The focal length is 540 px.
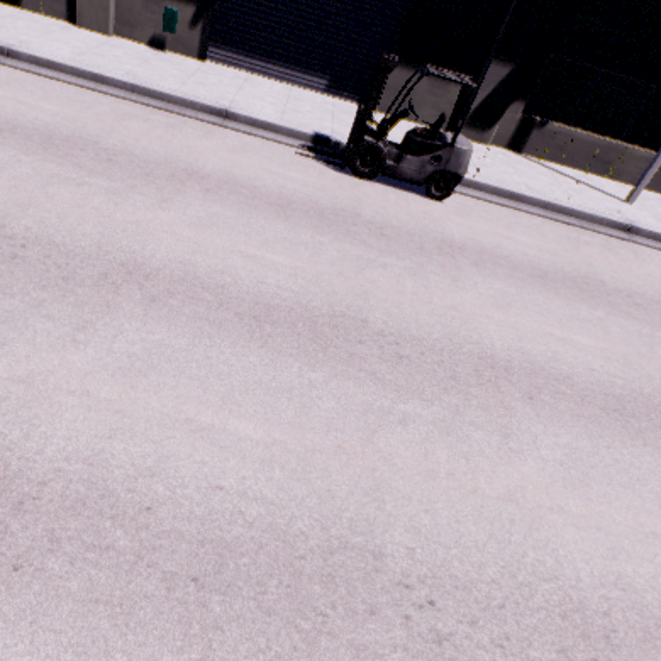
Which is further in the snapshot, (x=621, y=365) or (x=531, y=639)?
(x=621, y=365)

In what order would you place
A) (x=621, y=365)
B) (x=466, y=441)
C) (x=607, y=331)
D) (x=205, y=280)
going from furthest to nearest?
(x=607, y=331)
(x=621, y=365)
(x=205, y=280)
(x=466, y=441)

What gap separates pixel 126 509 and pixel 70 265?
3791 mm

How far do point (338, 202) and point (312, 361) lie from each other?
5312mm

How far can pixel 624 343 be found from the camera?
962 cm

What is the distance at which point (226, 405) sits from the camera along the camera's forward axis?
5471 millimetres

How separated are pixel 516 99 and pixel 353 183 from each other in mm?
7239

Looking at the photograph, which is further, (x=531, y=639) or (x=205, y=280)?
(x=205, y=280)

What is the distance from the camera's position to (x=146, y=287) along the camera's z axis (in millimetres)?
6774

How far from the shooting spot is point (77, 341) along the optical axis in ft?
18.2

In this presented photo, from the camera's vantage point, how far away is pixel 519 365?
26.2ft

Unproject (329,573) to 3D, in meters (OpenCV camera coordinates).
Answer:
(-0.01, 2.00, 4.24)

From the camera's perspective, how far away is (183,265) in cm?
748

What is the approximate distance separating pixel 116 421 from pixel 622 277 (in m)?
11.0

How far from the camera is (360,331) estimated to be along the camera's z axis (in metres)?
7.46

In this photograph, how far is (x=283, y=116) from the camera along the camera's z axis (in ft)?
45.6

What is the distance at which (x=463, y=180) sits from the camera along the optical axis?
45.8 ft

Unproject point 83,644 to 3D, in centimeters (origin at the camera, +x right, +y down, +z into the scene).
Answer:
(-163, 208, 317)

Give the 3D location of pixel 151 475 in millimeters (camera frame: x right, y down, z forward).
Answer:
(-1570, 1270, 4456)

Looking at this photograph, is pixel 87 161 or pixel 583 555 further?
pixel 87 161

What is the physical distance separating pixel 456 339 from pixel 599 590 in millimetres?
3805

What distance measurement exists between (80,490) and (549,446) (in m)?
5.25

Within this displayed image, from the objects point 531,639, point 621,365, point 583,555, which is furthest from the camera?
point 621,365
